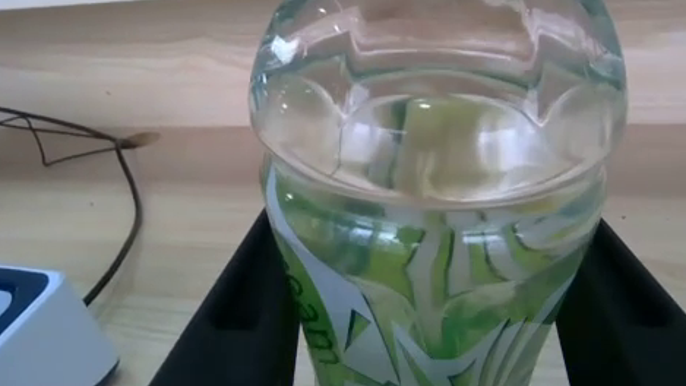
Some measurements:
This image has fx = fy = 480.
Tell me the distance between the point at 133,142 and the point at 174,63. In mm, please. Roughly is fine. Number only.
103
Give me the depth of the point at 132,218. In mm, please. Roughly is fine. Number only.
424
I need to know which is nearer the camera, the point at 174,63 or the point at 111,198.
point at 111,198
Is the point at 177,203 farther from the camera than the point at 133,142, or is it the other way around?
point at 133,142
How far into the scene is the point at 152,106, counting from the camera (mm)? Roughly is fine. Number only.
596
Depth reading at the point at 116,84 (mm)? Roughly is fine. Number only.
593
